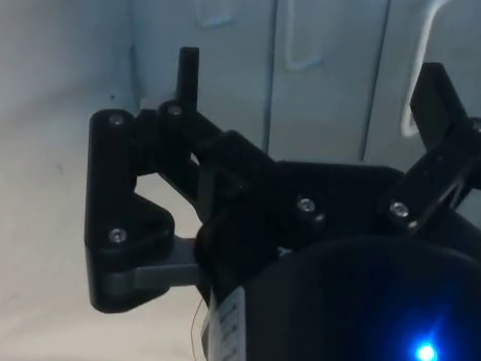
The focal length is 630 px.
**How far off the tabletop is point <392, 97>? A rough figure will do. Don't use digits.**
Two hundred sixty-six millimetres

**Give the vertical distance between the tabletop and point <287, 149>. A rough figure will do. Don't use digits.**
One hundred ninety-eight millimetres

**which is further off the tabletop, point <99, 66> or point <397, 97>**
Point <397, 97>

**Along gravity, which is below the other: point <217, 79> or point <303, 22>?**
Point <217, 79>

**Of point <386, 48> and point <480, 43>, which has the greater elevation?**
Point <480, 43>

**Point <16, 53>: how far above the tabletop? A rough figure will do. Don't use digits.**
Zero millimetres

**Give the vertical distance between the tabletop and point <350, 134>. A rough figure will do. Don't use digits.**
Two hundred forty-four millimetres

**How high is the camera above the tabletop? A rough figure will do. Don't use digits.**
Four hundred thirty-seven millimetres

